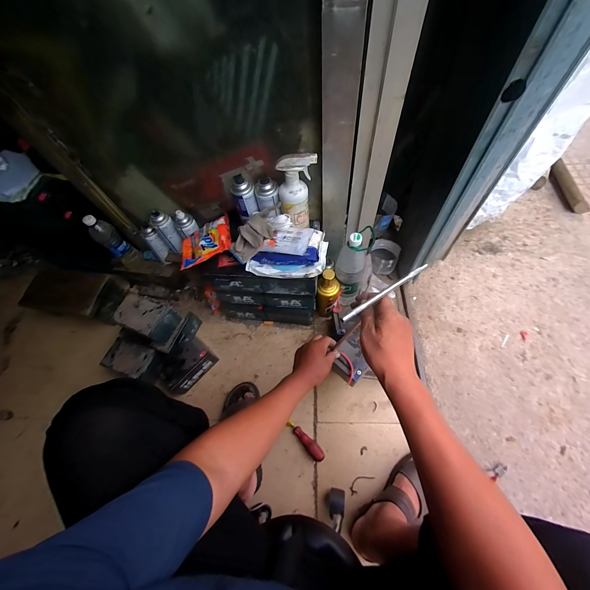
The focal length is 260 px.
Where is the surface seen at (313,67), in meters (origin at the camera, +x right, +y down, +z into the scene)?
(0.033, -0.393, 0.443)

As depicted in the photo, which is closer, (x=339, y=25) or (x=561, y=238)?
(x=339, y=25)

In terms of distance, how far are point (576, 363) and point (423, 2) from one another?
3.524 feet

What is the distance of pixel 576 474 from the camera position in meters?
0.70

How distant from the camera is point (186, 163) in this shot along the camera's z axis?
26.07 inches

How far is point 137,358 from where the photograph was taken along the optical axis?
0.76 m

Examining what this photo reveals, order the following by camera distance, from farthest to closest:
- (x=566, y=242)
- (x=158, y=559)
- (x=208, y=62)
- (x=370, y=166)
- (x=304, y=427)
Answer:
(x=566, y=242) > (x=304, y=427) > (x=370, y=166) > (x=208, y=62) > (x=158, y=559)

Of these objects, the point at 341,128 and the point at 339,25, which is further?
the point at 341,128

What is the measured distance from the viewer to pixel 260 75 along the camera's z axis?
18.28 inches

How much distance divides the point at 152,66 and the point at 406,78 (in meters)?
0.48

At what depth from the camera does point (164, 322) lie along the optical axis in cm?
75.4

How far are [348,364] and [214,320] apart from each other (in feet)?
1.69

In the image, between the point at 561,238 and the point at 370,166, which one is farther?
the point at 561,238

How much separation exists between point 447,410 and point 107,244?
45.06 inches

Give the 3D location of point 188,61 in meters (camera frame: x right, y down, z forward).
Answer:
(-0.191, -0.417, 0.457)

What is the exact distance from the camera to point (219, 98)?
1.663 feet

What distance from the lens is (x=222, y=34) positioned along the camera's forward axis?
424mm

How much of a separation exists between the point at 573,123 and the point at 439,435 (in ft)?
3.39

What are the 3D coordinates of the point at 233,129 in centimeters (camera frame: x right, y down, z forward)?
(-13.5, -36.3, 56.1)

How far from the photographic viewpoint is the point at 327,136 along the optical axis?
0.52m

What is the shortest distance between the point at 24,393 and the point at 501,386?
4.945 feet

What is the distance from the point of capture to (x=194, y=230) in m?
0.77

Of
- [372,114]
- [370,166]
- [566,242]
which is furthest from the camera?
[566,242]
